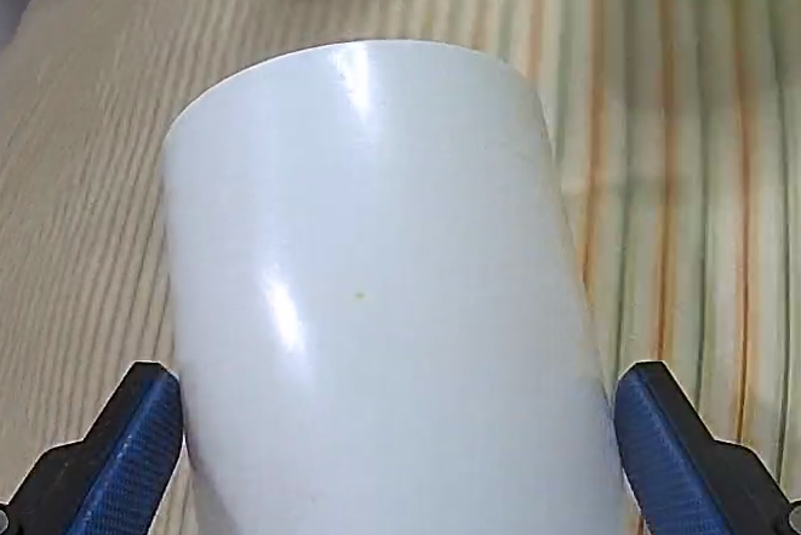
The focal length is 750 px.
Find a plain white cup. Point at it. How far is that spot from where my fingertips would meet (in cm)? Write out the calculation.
Where the fingertips would meet: at (404, 382), depth ≈ 12.9 cm
Plain white cup: at (416, 523), depth ≈ 8.9 cm
Ahead = object depth - fingertip depth = 8.9 - 12.9 = -4.0 cm
Right of the fingertips ≈ 0.1 cm
Down from the fingertips ≈ 0.8 cm
Total distance = sqrt(ahead^2 + right^2 + down^2) = sqrt((-4.0)^2 + 0.1^2 + 0.8^2) = 4.1 cm
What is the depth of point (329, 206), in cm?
10.4
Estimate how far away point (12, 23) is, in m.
0.551
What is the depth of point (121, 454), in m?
0.090
